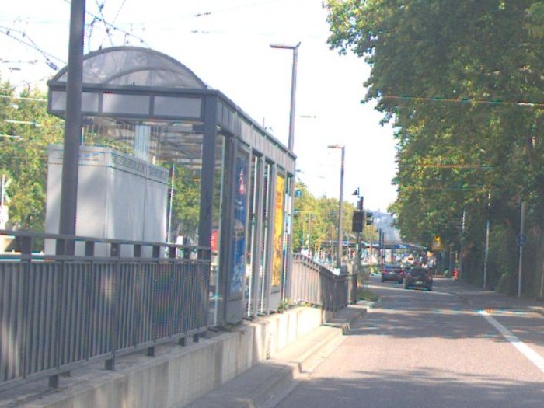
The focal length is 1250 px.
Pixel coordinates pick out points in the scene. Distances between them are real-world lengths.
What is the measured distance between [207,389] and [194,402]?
40.8 inches

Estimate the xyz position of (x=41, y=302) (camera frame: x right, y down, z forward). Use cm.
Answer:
(-138, 58, 791)

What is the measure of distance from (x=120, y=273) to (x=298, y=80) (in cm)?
1378

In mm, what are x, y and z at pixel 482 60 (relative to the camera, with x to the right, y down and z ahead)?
(7099, -4654, 42205)

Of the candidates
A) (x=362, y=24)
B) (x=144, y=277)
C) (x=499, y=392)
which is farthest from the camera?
(x=362, y=24)

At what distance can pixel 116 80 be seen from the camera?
14060mm

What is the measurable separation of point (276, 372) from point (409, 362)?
3693mm

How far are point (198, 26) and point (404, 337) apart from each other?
13.7 m

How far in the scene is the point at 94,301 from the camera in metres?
9.04

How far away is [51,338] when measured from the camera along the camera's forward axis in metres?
8.10

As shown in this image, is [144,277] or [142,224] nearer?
[144,277]

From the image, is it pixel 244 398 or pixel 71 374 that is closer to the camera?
pixel 71 374

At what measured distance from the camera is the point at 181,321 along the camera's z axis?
12191 millimetres

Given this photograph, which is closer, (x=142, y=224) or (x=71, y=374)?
(x=71, y=374)

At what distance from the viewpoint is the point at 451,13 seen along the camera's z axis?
37347 mm

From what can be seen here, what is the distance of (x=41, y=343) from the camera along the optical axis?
7949 mm

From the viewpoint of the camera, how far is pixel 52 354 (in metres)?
8.13

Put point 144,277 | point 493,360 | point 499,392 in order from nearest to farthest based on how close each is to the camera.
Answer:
point 144,277
point 499,392
point 493,360

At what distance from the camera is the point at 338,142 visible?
37.5 m

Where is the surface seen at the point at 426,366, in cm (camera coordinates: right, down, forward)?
(217, 220, 1768)

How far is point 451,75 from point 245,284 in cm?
2171

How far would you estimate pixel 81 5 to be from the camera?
29.8 feet

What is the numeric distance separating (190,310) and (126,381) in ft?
10.5
